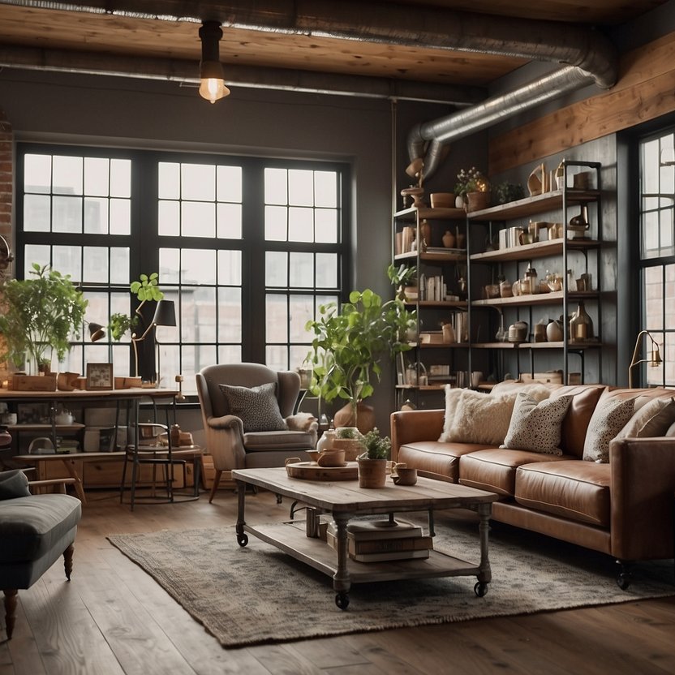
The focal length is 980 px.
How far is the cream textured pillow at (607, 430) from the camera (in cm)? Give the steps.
Edges: (621, 397), (587, 460)
Physical size ≈ 39.9 cm
Size in pixels = √((621 − 587)² + (460 − 397)²) = 72 px
Distance from the camera = focal length × physical size ÷ size in pixels = 980 × 39.9 ÷ 72 = 543.1 cm
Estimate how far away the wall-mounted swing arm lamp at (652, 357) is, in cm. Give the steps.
Edges: (648, 330), (632, 388)
Physical size ≈ 38.1 cm
Size in pixels = √((648 − 632)² + (388 − 330)²) = 60 px
Distance from the camera = focal length × physical size ÷ size in pixels = 980 × 38.1 ÷ 60 = 622.3 cm
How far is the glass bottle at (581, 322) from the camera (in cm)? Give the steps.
Edges: (581, 302), (582, 342)
Physical size ≈ 30.5 cm
Size in pixels = √((582 − 581)² + (342 − 302)²) = 40 px
Distance from the camera = focal length × physical size ÷ size in pixels = 980 × 30.5 ÷ 40 = 747.2 cm
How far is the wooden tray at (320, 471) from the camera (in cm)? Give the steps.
Edges: (286, 471), (358, 471)
Physical size ≈ 37.3 cm
Size in pixels = 358 − 286 = 72 px
Distance from the camera = focal length × physical size ÷ size in pixels = 980 × 37.3 ÷ 72 = 507.7 cm
